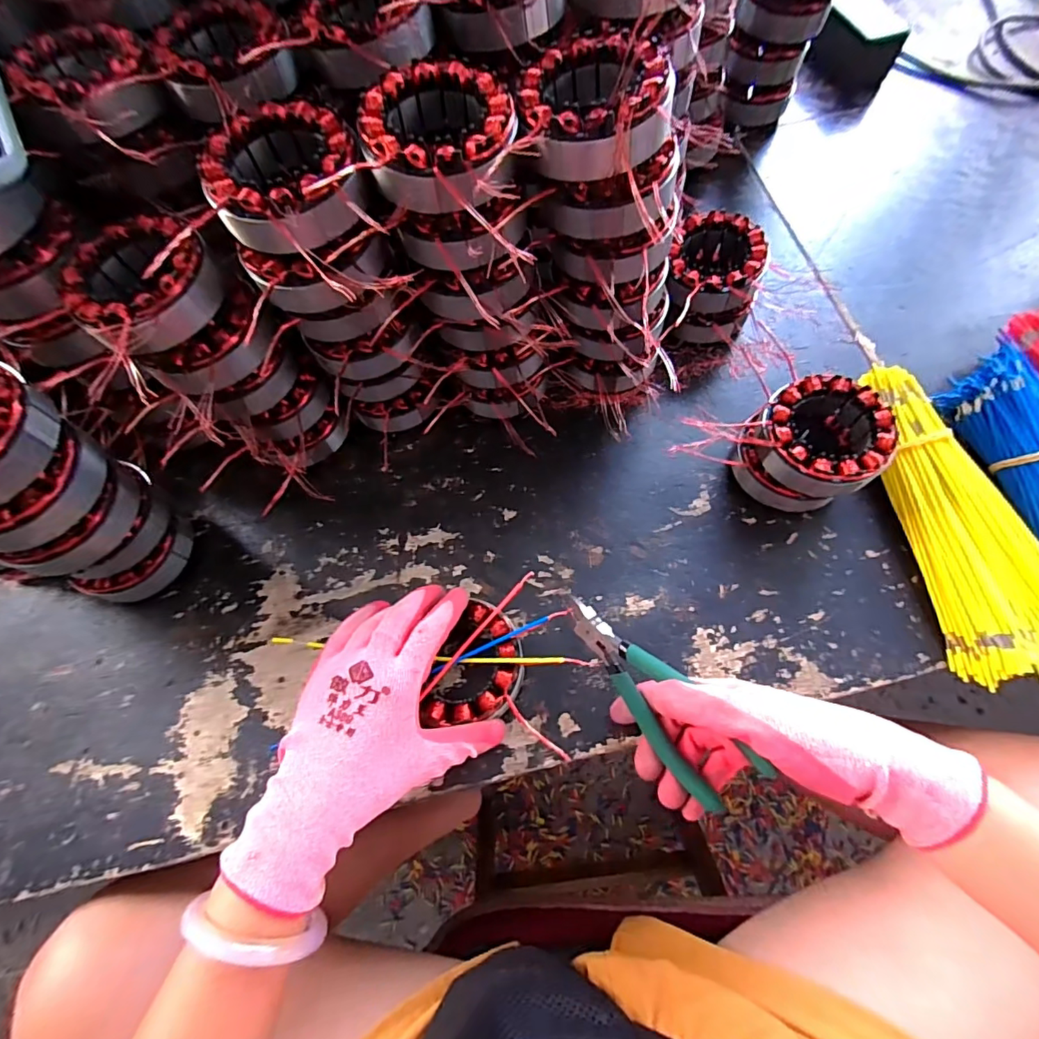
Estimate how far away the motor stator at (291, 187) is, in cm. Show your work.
Edge pixels: (199, 177), (362, 177)
Actual size: about 9.5 cm
Size in pixels = 362 - 199 = 163 px
Focal length: about 500 px
Depth = focal length * actual size / size in pixels = 500 * 9.5 / 163 = 29.1 cm
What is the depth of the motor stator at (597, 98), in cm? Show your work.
Edge pixels: (518, 104), (672, 104)
Actual size: about 8.8 cm
Size in pixels = 672 - 518 = 154 px
Depth = focal length * actual size / size in pixels = 500 * 8.8 / 154 = 28.6 cm
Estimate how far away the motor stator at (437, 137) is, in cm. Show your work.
Edge pixels: (356, 130), (516, 130)
Actual size: about 9.1 cm
Size in pixels = 516 - 356 = 160 px
Depth = focal length * actual size / size in pixels = 500 * 9.1 / 160 = 28.4 cm
